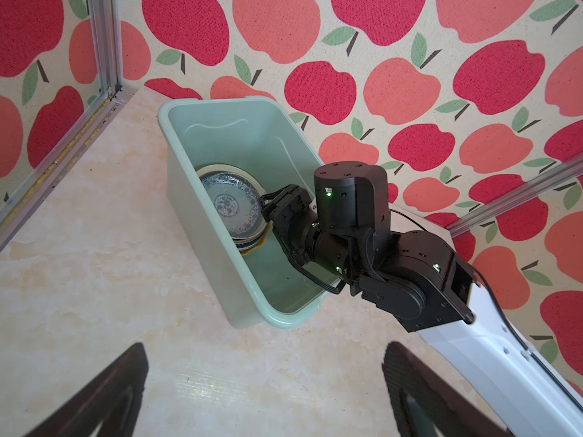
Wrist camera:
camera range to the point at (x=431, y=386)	75 millimetres
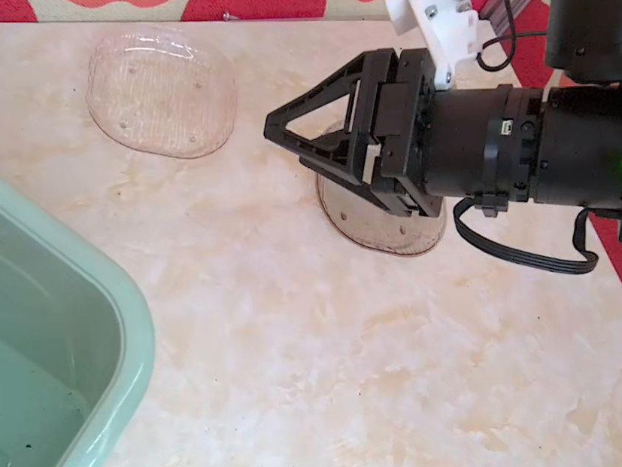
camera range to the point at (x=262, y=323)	436 millimetres
